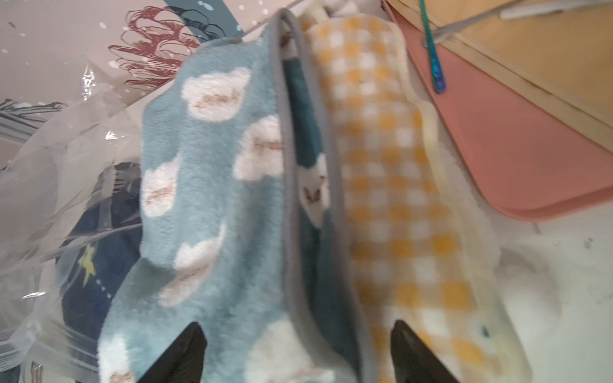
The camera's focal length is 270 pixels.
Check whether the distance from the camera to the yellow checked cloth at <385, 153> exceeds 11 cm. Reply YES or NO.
YES
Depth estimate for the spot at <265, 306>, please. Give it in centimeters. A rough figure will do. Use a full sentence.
The distance from the camera to the spot at <265, 306> comes out to 13 cm.
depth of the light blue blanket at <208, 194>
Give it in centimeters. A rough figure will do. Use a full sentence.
Relative to the camera, the light blue blanket at <208, 194> sits at a depth of 20 cm.
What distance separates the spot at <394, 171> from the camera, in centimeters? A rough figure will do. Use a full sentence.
From the look of it, the spot at <394, 171> is 19 cm from the camera.
